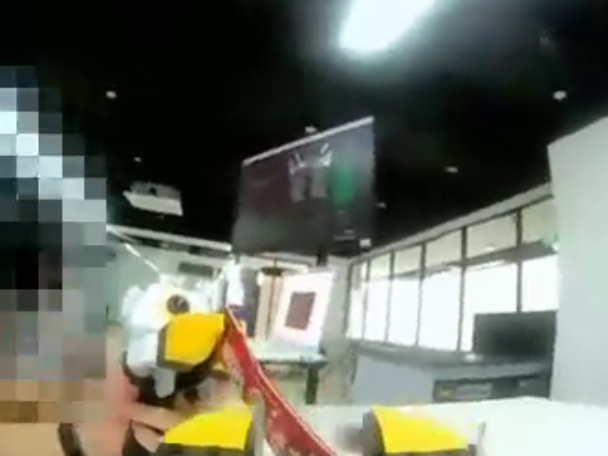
Give the range difference of the point at (532, 253) relative to the point at (321, 48). I need it in feet.
Answer:
Approximately 4.0 feet
What's the camera depth reading for the point at (477, 418)? I need it in feet.
Answer:
Approximately 2.7 feet
What's the z-distance of the point at (88, 444) from the camera? I need it in feet.
Answer:
Approximately 0.9 feet
